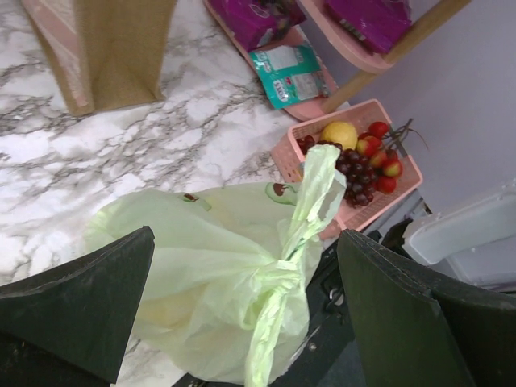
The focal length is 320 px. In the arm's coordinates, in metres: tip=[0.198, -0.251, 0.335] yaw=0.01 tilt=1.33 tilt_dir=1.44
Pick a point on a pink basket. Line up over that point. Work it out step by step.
Pink basket: pixel (287, 155)
Going straight down, the gripper lands at: (160, 285)
Offset right in the image ≈ 0.209 m
Offset up in the image ≈ 0.249 m
Image right, in the arm's axes = (cos(yaw), sin(yaw)) = (cos(0.01), sin(0.01)) = (1.000, 0.010)
Image up, in the arm's axes = (-sin(yaw), cos(yaw)) = (-0.010, 1.000)
Move = offset right * image right + offset up * image up = 0.209 * (1.000, 0.010) + 0.249 * (-0.010, 1.000) = (0.207, 0.251) m
Target = tip + move = (0.198, -0.251) + (0.207, 0.251) = (0.405, 0.000) m
Length of the move = sqrt(0.207^2 + 0.251^2) = 0.325 m
Lined up before the move (within 0.02 m)? 0.325 >= 0.02, so no
